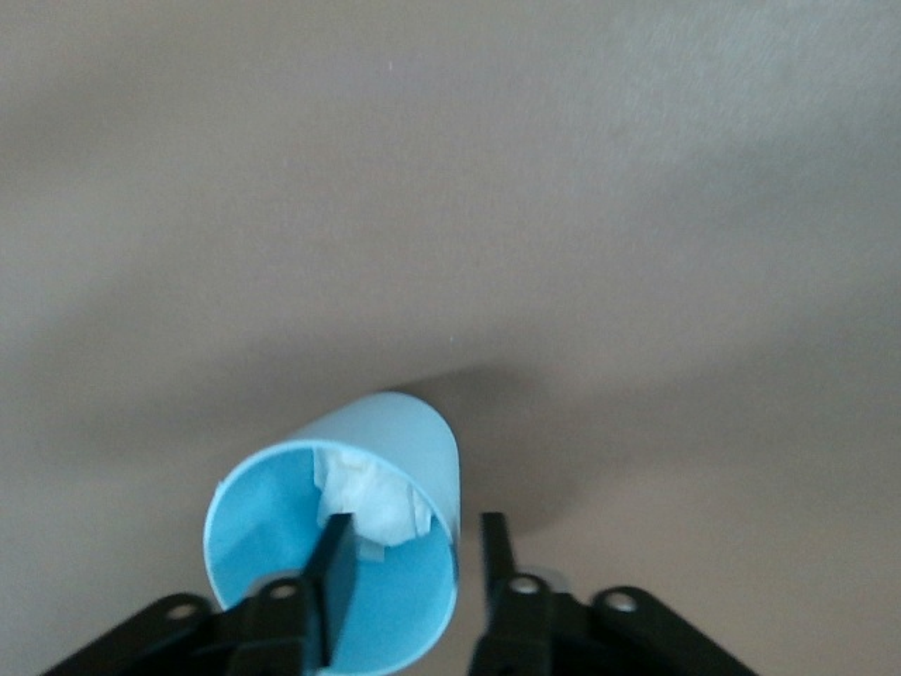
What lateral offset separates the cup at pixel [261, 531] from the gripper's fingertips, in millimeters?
left by 50 mm
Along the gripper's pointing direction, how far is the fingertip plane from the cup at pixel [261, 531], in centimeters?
0.8 cm
